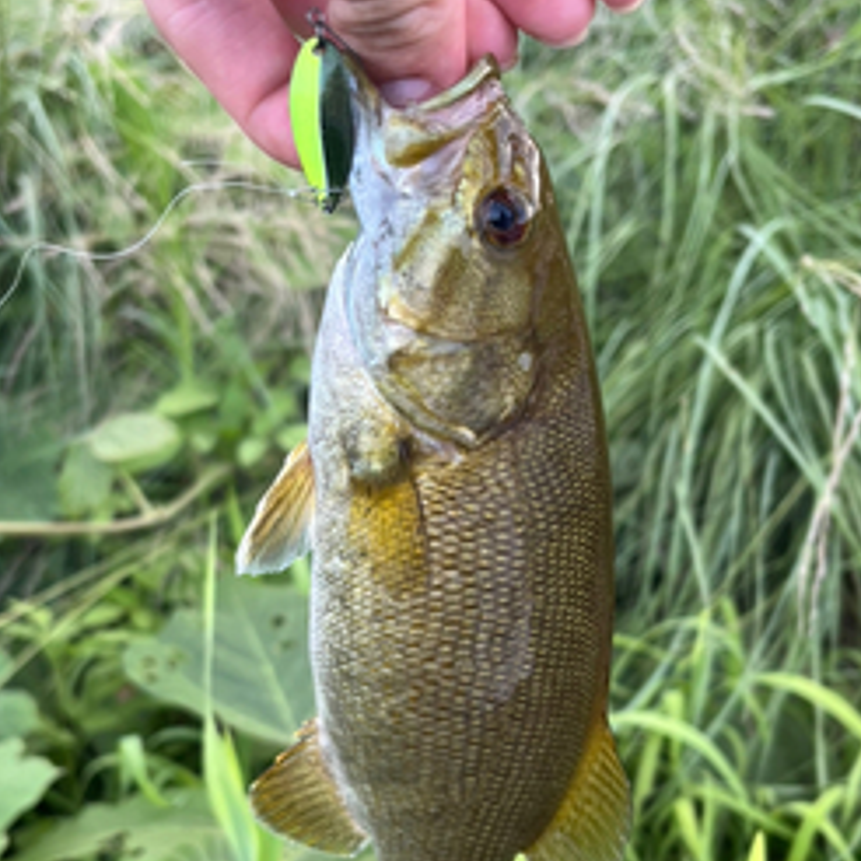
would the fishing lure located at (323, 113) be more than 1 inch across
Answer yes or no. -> no
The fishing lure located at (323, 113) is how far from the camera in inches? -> roughly 13 inches
